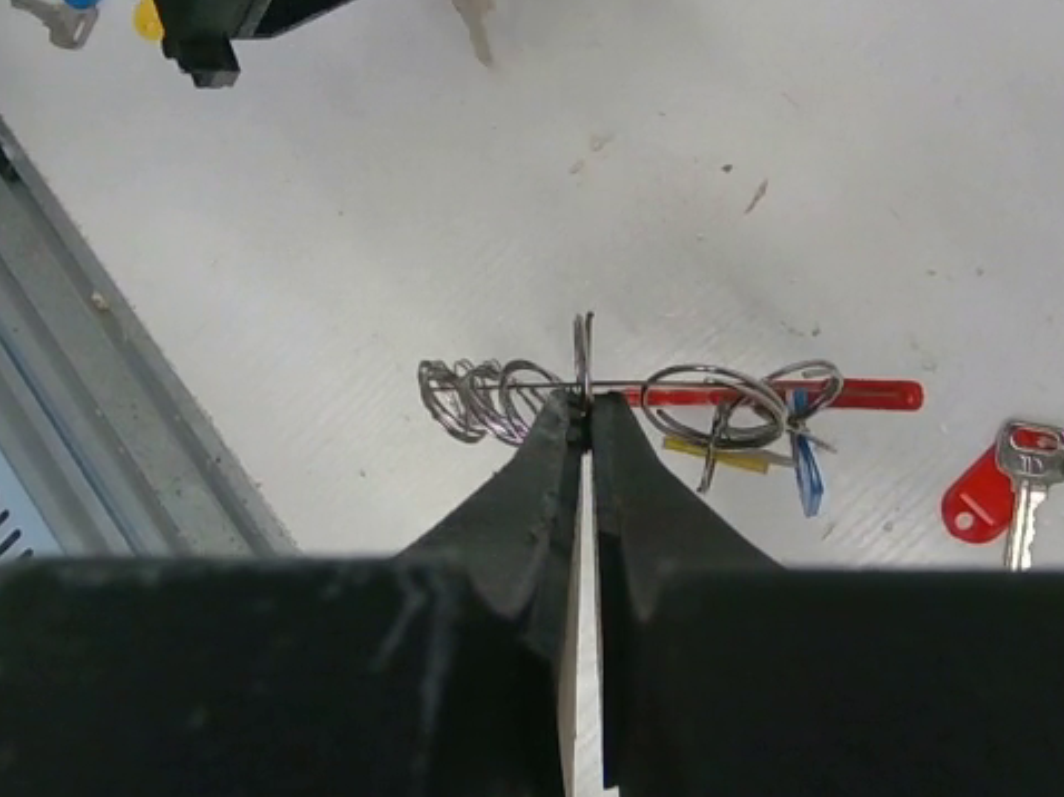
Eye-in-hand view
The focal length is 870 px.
For the red tag at (978, 508), the width is 3 cm.
The distance from the red tag at (978, 508) to the key at (67, 25) is 45 cm.
From the camera's viewpoint, the farther of the red tag at (978, 508) and the key at (67, 25) is the key.
